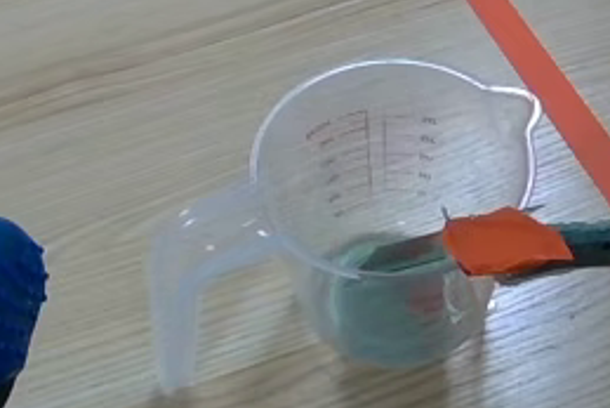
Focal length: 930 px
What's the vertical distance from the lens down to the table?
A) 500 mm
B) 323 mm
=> B
